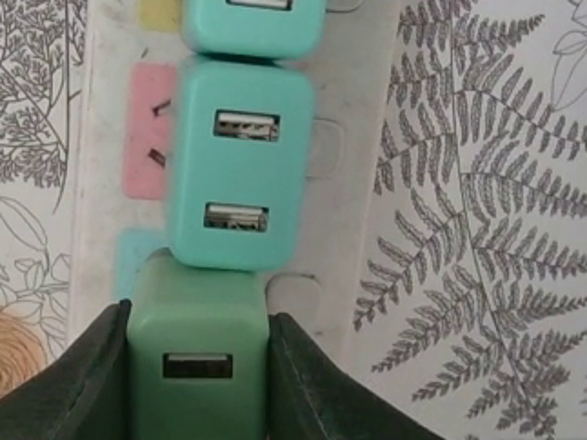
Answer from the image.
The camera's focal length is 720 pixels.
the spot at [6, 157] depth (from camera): 20.0 cm
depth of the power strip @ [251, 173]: 13.8 cm
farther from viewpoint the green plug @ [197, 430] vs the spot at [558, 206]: the spot at [558, 206]
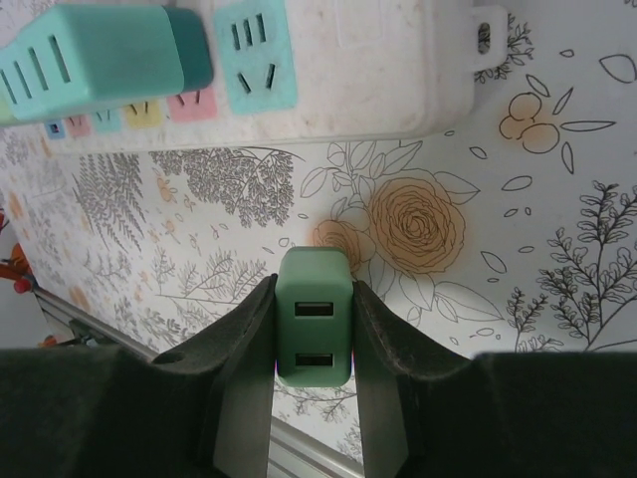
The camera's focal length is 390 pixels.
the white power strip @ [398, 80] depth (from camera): 9.8 cm
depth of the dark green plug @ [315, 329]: 12.5 cm
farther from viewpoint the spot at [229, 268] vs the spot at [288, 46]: the spot at [229, 268]
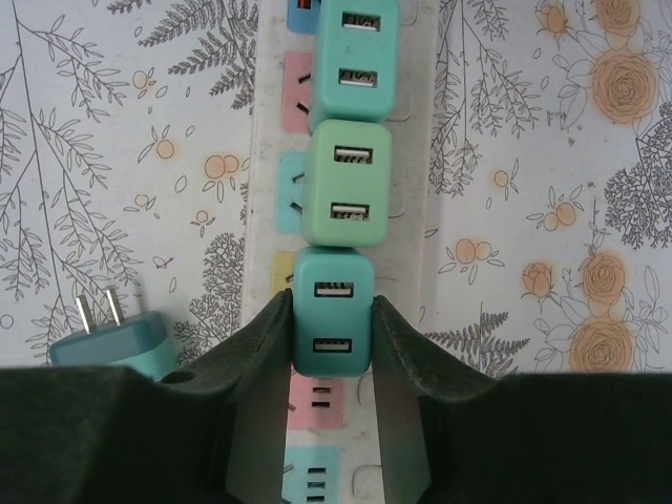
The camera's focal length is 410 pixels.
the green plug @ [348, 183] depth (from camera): 13.1 cm
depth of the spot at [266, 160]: 17.2 cm
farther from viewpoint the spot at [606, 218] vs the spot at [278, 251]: the spot at [606, 218]
